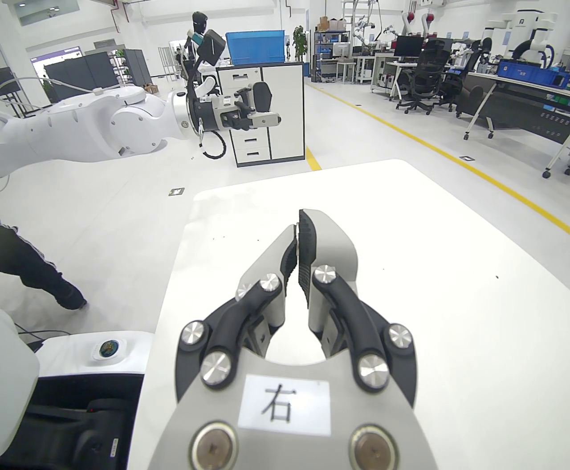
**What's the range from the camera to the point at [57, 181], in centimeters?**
Looks like 233.6 centimeters.

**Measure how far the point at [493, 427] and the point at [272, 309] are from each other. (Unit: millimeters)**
approx 267 millimeters

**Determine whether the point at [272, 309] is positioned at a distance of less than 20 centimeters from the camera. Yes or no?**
Yes.

